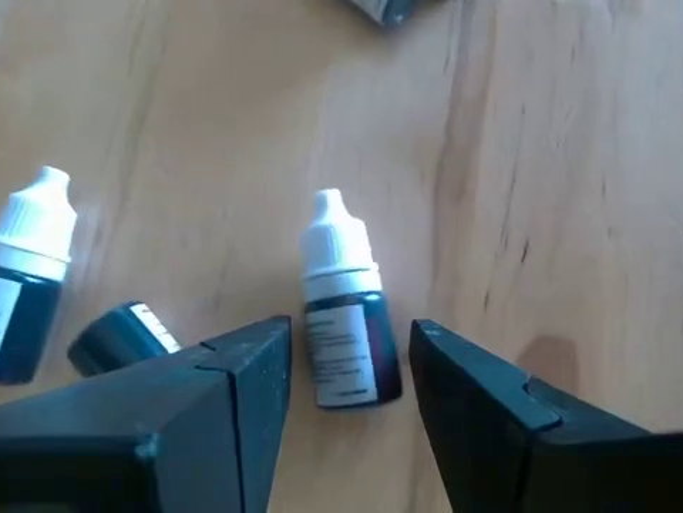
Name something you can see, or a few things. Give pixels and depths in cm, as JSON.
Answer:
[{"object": "dark bottle", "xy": [343, 317], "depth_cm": 9.7}]

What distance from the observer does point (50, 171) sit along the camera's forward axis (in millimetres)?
102

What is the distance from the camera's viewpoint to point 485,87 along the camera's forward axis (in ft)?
0.409

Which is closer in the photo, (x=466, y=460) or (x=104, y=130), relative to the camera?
(x=466, y=460)

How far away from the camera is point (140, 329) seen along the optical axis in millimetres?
93

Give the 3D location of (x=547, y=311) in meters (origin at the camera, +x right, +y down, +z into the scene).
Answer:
(0.050, 0.013, 0.116)

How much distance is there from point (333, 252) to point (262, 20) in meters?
0.069

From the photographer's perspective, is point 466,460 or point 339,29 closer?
point 466,460

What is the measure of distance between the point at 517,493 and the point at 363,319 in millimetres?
43

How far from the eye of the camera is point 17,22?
117mm

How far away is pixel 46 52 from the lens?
0.116 meters

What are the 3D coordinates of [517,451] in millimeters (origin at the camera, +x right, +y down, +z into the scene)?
(24, 26, 64)

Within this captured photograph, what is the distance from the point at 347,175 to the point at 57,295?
2.89 inches

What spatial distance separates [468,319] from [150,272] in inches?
3.05

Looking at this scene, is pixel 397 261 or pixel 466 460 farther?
pixel 397 261

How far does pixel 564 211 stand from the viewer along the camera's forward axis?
12.1cm

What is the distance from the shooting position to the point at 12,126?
0.368ft

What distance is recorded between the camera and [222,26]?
12.2 cm
